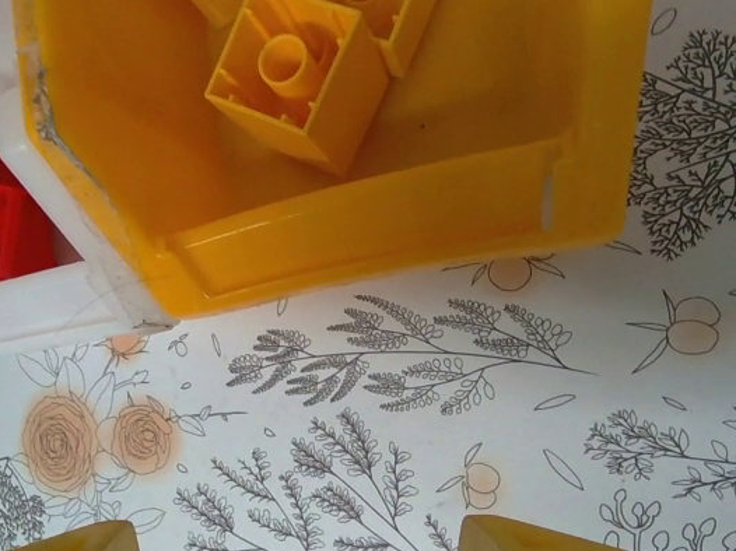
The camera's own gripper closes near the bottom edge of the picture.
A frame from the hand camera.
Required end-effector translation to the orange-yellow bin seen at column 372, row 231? 1.9 cm right, 3.9 cm up, 6.1 cm forward
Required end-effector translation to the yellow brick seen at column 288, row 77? 0.1 cm left, 7.3 cm up, 8.6 cm forward
